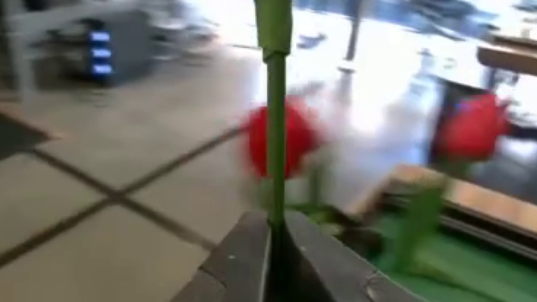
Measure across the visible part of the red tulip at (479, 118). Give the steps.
Actual size ≈ 4.6 cm
Endpoints: (457, 158), (493, 95)
Size in pixels = √((493 - 457)² + (158 - 95)²) = 73 px
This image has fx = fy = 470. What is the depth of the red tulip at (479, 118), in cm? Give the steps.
Distance = focal length · actual size / size in pixels = 470 · 4.6 / 73 = 29.6 cm
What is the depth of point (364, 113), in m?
3.329
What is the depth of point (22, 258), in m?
1.820
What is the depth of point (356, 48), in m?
4.204
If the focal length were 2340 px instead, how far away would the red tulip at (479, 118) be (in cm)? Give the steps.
Distance = focal length · actual size / size in pixels = 2340 · 4.6 / 73 = 147.5 cm
